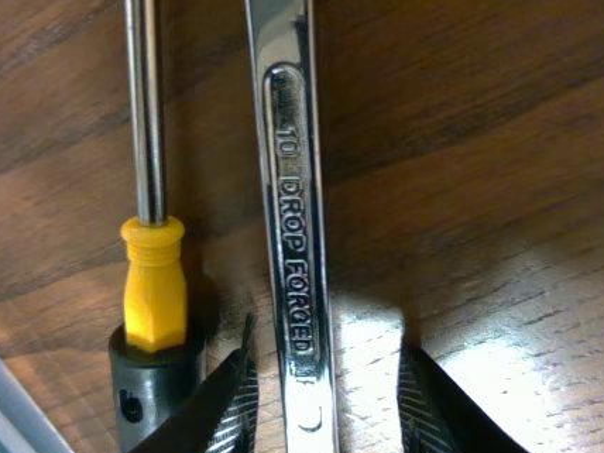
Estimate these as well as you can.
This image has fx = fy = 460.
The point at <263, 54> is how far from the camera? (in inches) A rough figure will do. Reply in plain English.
In this image, the depth of the point at <263, 54> is roughly 3 in.
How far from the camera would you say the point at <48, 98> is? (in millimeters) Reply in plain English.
From the viewpoint of this photo, the point at <48, 98> is 87 mm away.
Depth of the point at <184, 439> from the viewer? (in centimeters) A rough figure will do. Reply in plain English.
The depth of the point at <184, 439> is 6 cm.
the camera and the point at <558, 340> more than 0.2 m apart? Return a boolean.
False
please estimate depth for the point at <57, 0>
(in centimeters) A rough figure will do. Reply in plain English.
The z-distance from the camera to the point at <57, 0> is 8 cm.
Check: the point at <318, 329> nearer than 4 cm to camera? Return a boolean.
False
